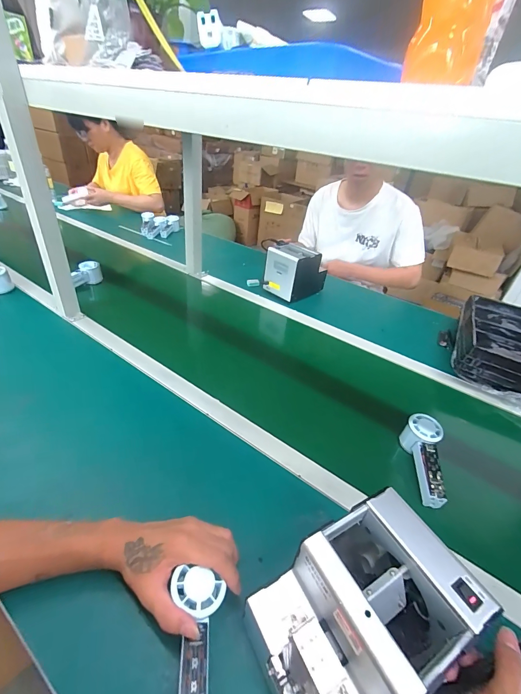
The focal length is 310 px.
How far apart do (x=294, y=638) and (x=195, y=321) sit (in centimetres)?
72.6

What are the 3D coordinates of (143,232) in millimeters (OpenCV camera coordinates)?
(-515, -507, 1372)

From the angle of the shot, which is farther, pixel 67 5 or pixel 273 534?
pixel 67 5

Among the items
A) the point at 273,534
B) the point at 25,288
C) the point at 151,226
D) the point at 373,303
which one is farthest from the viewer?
the point at 151,226

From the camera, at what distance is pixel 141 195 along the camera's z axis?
1.605 metres

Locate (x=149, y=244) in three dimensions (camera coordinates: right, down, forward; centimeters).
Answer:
(-49.7, -46.5, 140.2)

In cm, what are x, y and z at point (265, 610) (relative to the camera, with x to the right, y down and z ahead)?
(0.5, 25.5, 30.1)

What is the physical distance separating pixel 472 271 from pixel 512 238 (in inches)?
17.34

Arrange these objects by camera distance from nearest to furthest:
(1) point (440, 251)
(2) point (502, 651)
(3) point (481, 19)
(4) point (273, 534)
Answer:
(3) point (481, 19), (2) point (502, 651), (4) point (273, 534), (1) point (440, 251)

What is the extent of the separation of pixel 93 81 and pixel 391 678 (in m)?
0.758

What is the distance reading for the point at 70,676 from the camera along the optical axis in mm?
319

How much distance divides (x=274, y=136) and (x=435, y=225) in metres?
2.566

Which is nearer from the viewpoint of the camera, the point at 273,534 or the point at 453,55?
the point at 453,55

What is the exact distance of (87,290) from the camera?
3.233ft

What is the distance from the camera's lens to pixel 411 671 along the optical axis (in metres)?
0.227

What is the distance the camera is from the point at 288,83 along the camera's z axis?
0.312 meters

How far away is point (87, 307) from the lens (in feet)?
3.347

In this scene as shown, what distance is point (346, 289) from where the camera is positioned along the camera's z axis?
1165 millimetres

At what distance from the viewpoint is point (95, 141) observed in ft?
5.110

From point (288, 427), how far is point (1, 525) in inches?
20.73

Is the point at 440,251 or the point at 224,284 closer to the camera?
the point at 224,284

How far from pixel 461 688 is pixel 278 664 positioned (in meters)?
0.174

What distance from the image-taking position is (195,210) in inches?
40.67
